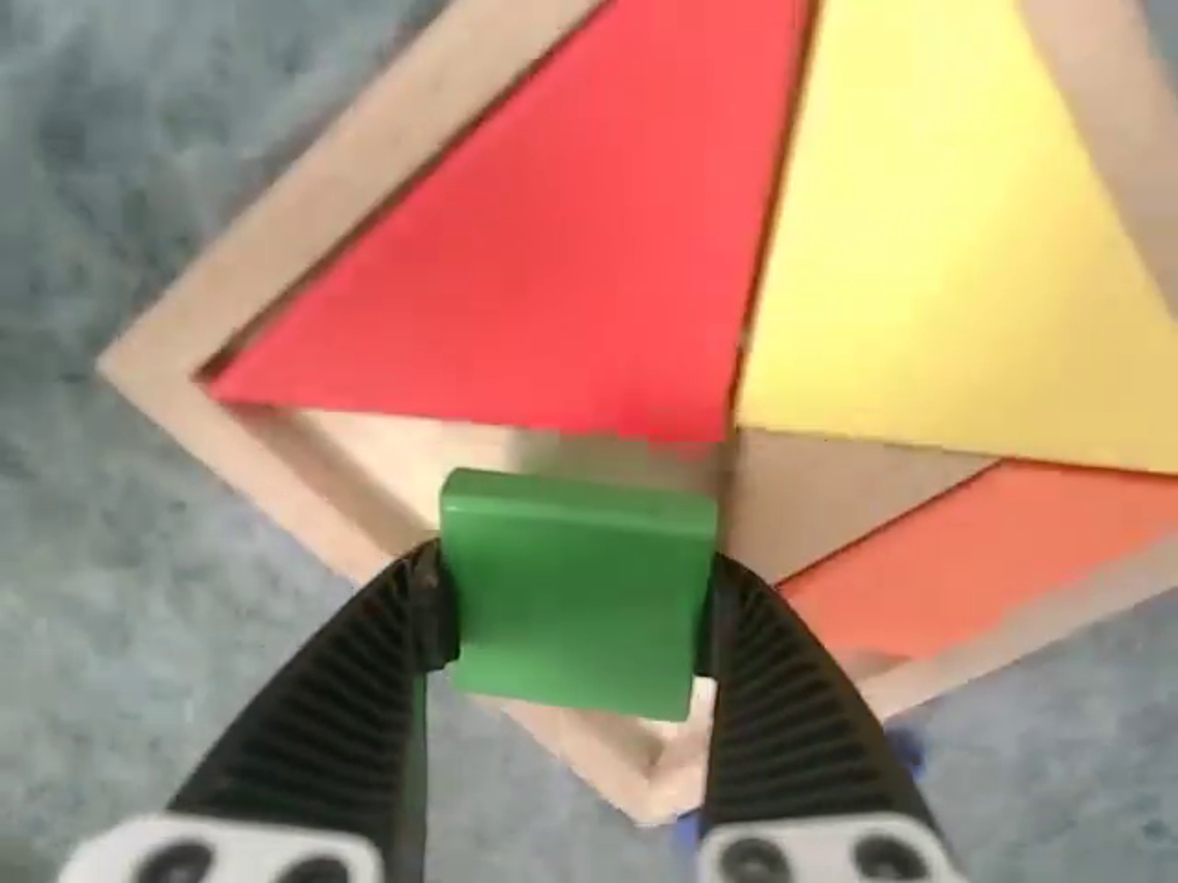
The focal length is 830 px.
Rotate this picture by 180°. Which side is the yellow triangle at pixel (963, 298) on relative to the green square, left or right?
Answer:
left
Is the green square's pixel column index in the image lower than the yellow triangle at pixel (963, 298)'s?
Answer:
yes
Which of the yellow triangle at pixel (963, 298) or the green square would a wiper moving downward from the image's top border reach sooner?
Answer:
the yellow triangle
